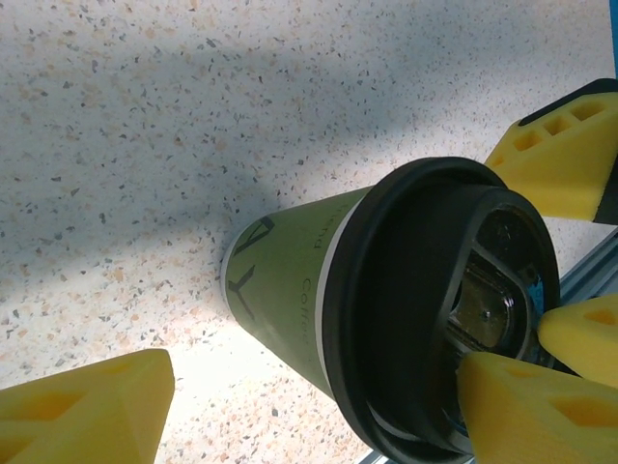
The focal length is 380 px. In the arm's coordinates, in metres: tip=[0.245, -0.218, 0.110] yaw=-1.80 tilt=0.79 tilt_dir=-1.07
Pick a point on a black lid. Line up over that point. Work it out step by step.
Black lid: pixel (404, 246)
Spot straight below the gripper: (314, 369)
Gap right in the image ≈ 0.015 m
Gap up in the image ≈ 0.030 m
Image right, in the arm's axes = (cos(yaw), sin(yaw)) = (cos(-1.80), sin(-1.80)) = (-0.227, -0.974)
Image up, in the arm's axes = (-sin(yaw), cos(yaw)) = (0.974, -0.227)
Move = gap right * image right + gap up * image up = 0.015 * (-0.227, -0.974) + 0.030 * (0.974, -0.227) = (0.026, -0.021) m
Goal = tip + move = (0.245, -0.218) + (0.026, -0.021) = (0.271, -0.239) m
Length of the move = sqrt(0.026^2 + (-0.021)^2) = 0.033 m
Lined up before moving (within 0.02 m)? 0.033 >= 0.02, so no
